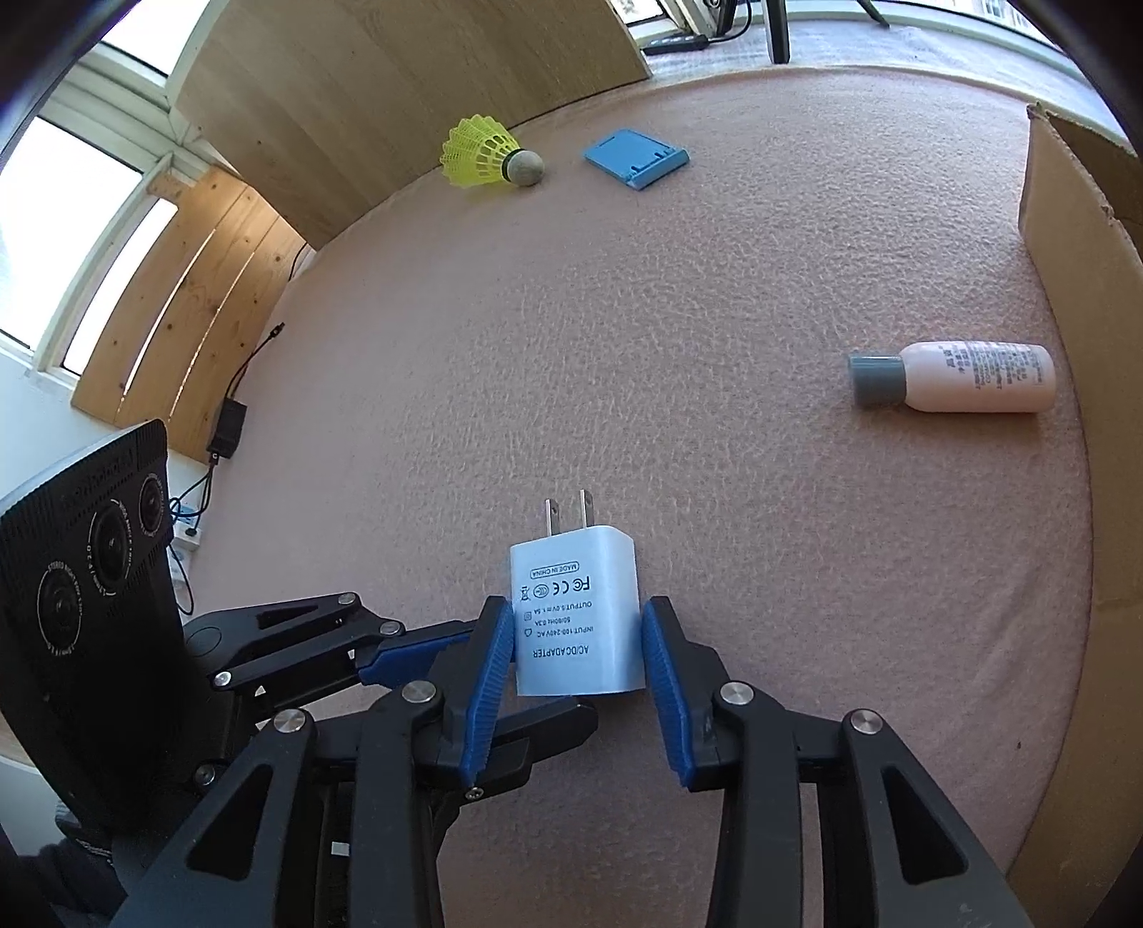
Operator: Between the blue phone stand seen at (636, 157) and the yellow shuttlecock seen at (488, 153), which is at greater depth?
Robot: The yellow shuttlecock
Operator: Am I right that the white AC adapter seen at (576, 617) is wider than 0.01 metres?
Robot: Yes
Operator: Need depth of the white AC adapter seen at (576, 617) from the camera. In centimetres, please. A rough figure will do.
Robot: 11 centimetres
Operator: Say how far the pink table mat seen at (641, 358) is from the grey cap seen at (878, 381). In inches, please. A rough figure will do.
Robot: 3 inches
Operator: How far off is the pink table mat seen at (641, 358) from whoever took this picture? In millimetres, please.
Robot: 157 millimetres
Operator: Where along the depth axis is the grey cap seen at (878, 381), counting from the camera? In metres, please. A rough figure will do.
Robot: 0.10 metres
